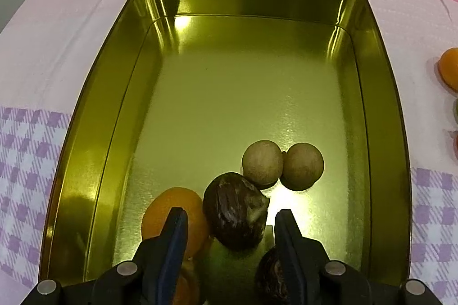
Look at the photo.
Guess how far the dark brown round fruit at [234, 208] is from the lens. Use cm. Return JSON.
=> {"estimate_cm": 12.8}
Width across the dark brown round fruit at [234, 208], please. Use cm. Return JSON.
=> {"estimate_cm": 3.7}
